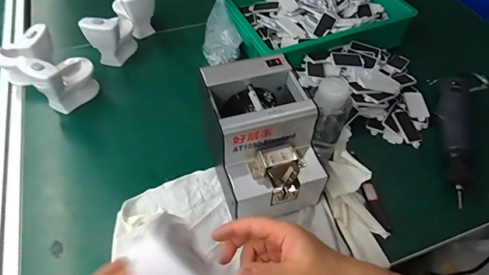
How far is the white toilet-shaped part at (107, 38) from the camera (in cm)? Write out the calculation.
Edge pixels: (78, 26), (132, 26)
Physical span ≈ 10.6 cm
Apparent span = 132 - 78 = 54 px
Focal length ≈ 340 px
Depth = focal length × physical span / apparent span = 340 × 10.6 / 54 = 66.7 cm
